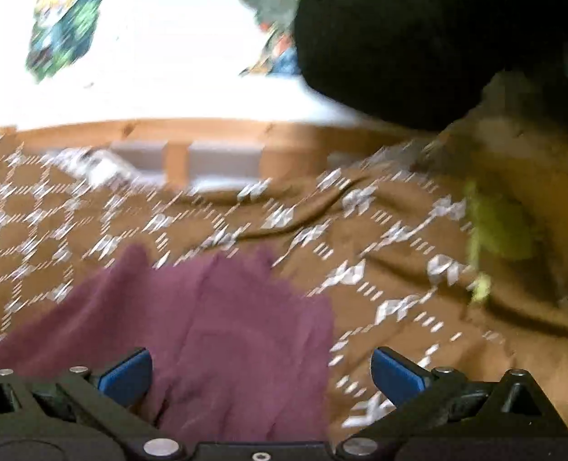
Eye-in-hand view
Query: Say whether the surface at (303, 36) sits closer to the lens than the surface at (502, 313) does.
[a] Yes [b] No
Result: b
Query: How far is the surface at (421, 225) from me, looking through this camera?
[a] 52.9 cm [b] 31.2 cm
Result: b
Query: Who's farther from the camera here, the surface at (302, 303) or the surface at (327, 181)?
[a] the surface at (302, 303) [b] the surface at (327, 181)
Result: b
